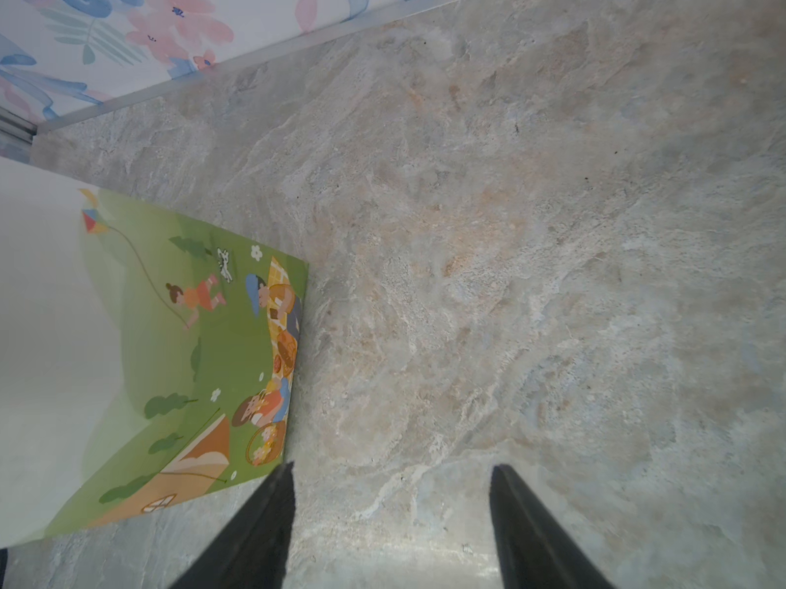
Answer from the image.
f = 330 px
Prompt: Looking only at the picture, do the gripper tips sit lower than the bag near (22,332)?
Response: Yes.

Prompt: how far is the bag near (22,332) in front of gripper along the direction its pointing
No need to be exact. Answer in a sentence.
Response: The fingertips would come level with the bag after a forward move of 5 centimetres.

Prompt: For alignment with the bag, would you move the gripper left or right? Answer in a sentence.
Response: From the hand's current position, the bag is to the left.

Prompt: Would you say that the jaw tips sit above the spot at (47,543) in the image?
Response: Yes.

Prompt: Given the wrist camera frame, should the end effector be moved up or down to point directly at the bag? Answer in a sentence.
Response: For pointing at the bag, the required shift in the wrist image is up.

